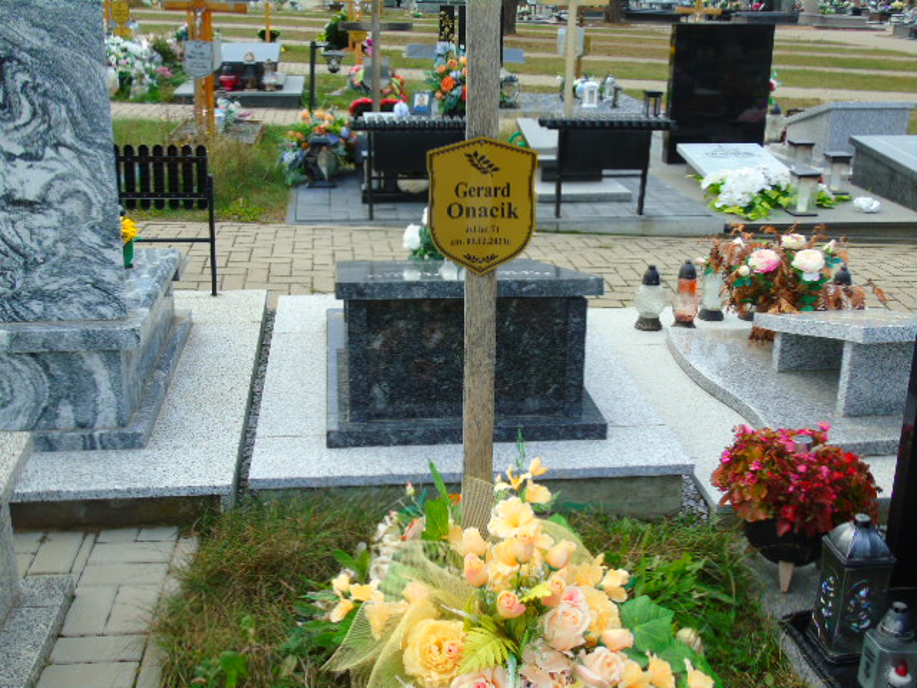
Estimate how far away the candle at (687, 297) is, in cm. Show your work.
Endpoints: (688, 260), (685, 327)
Actual size: about 28.1 cm
Size in the image = sqrt((688 - 685)^2 + (327 - 260)^2) = 67 px
Focal length: about 1060 px
Depth = focal length * actual size / size in the image = 1060 * 28.1 / 67 = 444.6 cm
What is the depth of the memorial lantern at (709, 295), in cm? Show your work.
Endpoints: (710, 269), (710, 322)
Actual size: about 22.2 cm
Size in the image = 322 - 269 = 53 px
Depth = focal length * actual size / size in the image = 1060 * 22.2 / 53 = 444.0 cm
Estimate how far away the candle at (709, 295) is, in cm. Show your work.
Endpoints: (715, 272), (710, 321)
Actual size: about 21.0 cm
Size in the image = sqrt((715 - 710)^2 + (321 - 272)^2) = 49 px
Depth = focal length * actual size / size in the image = 1060 * 21.0 / 49 = 454.3 cm
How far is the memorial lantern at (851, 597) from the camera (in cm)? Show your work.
Endpoints: (863, 514), (841, 662)
Actual size: about 32.4 cm
Size in the image = sqrt((863 - 841)^2 + (662 - 514)^2) = 150 px
Depth = focal length * actual size / size in the image = 1060 * 32.4 / 150 = 229.0 cm
